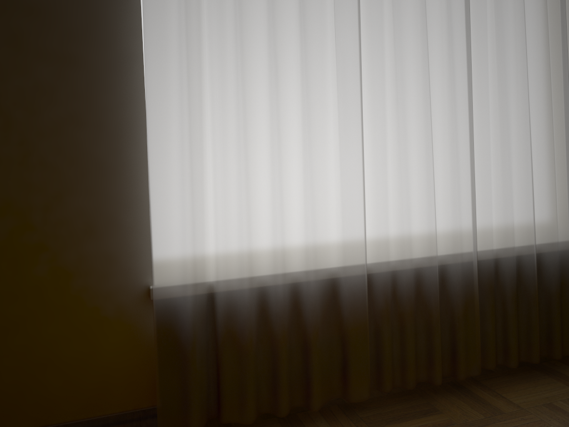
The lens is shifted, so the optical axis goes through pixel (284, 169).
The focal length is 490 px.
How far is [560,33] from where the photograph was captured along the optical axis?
1934mm

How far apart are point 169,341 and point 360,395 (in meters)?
0.67

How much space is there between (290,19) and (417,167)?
683 mm

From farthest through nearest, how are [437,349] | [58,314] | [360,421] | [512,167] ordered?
[512,167], [437,349], [360,421], [58,314]

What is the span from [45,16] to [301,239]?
104cm

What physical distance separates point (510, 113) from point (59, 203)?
163cm

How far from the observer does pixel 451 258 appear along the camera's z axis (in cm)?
178

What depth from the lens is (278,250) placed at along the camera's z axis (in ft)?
5.12

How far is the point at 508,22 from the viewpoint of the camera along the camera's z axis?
6.16 ft

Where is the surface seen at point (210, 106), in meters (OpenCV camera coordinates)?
(-0.23, -0.20, 1.55)

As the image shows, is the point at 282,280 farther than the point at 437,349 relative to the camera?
No

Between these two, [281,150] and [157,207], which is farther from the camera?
[281,150]

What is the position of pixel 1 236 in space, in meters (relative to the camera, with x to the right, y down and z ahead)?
(-0.82, 0.19, 1.43)

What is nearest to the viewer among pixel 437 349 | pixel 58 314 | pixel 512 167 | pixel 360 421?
pixel 58 314

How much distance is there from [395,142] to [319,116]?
0.98ft

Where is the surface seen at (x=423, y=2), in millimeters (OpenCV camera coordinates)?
(490, -587, 1727)

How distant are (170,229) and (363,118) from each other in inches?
29.8

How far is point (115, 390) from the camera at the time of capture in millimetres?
1521

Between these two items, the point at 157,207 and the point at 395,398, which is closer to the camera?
the point at 157,207

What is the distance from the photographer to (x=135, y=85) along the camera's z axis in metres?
1.54

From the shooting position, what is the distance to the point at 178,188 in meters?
1.49

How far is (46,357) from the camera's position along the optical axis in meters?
1.46

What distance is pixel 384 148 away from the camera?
67.0 inches
